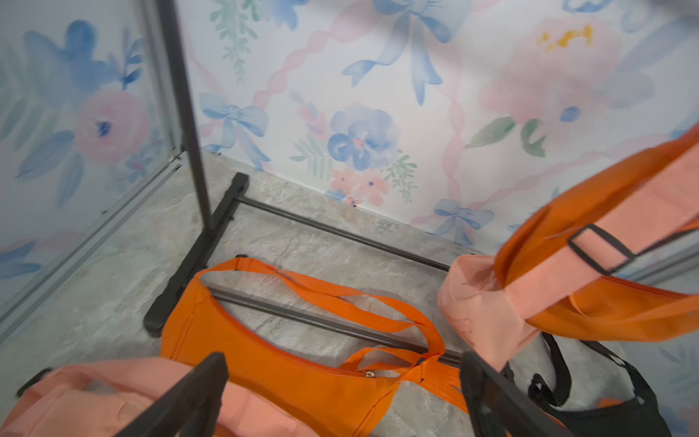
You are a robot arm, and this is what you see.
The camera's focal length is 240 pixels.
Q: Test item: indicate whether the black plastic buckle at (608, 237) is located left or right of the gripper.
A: Right
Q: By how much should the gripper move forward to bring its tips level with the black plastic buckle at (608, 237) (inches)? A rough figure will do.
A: Roughly 6 in
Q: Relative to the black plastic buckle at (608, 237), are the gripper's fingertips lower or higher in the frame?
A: Lower
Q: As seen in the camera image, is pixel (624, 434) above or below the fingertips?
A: Below
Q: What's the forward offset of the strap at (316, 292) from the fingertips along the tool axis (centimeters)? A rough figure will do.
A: Roughly 27 cm
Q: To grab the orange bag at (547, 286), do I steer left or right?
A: Right
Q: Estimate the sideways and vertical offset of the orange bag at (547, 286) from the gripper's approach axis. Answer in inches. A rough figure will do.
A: 9 in right; 4 in down
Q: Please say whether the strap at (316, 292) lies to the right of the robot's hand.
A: No
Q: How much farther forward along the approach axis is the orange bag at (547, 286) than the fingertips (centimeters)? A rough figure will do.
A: Roughly 15 cm
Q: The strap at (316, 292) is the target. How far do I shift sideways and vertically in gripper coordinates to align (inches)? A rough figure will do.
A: 2 in left; 8 in down
